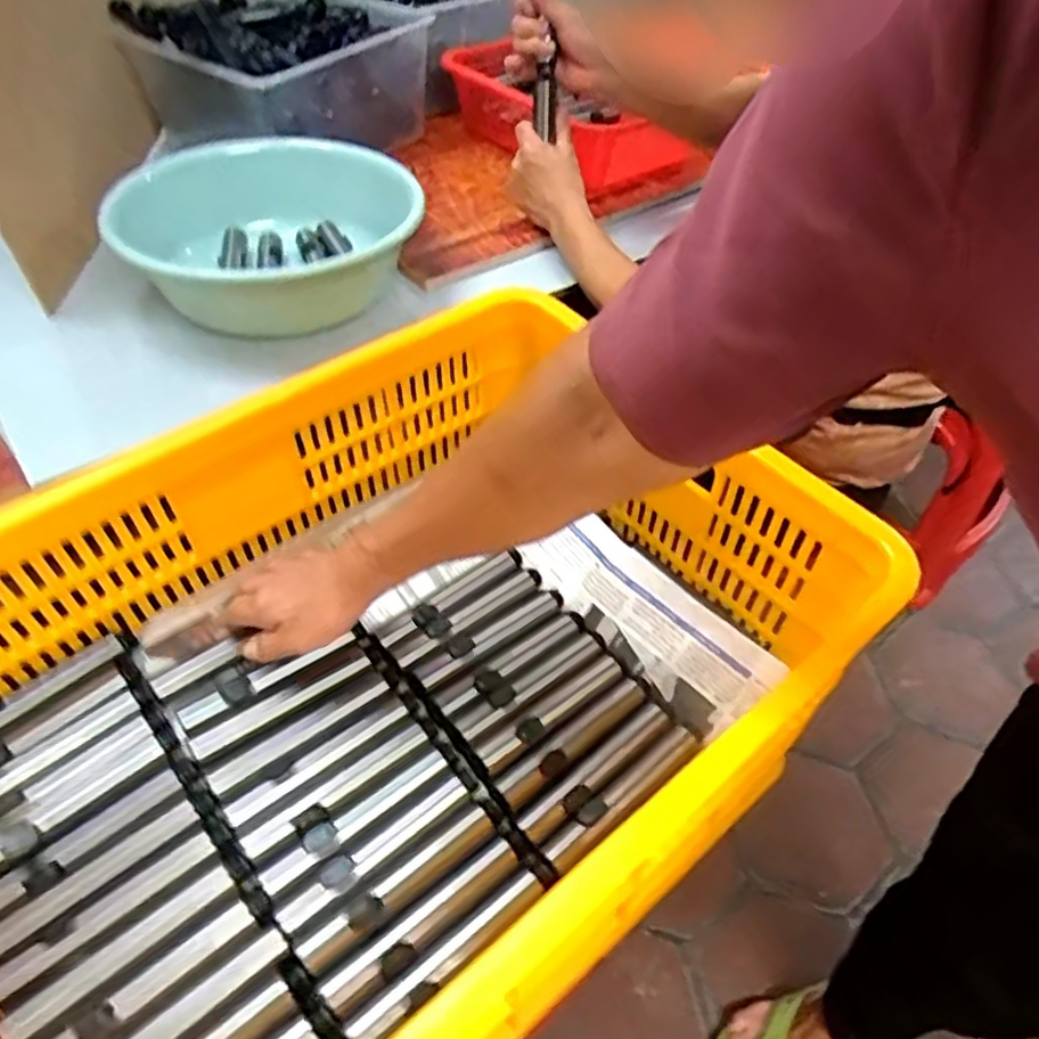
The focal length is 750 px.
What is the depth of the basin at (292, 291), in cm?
79.3
